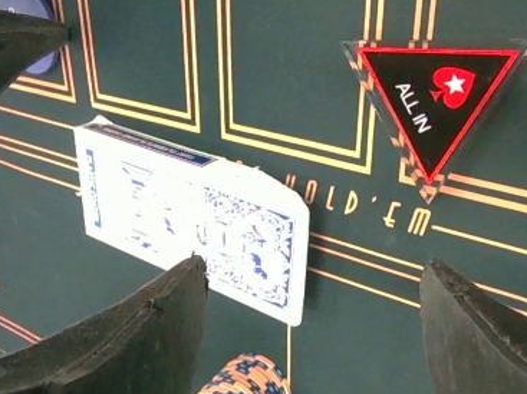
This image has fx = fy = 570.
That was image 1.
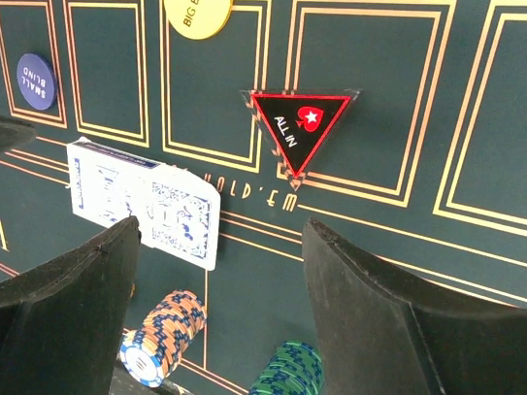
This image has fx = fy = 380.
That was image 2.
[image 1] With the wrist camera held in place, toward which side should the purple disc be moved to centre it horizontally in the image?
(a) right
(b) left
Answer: (a) right
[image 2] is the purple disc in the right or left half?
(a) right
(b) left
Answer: (b) left
